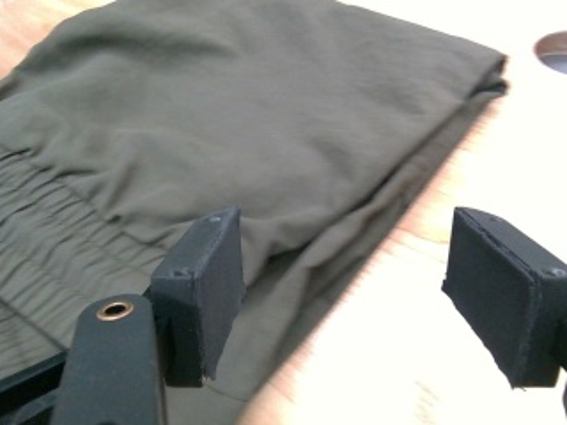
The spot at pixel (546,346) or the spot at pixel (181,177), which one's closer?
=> spot at pixel (546,346)
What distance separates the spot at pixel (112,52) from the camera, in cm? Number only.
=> 29.5
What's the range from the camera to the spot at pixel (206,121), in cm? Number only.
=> 24.5
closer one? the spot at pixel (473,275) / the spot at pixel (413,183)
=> spot at pixel (473,275)
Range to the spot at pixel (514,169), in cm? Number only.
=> 18.5
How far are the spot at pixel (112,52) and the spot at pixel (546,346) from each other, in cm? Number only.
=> 32.1
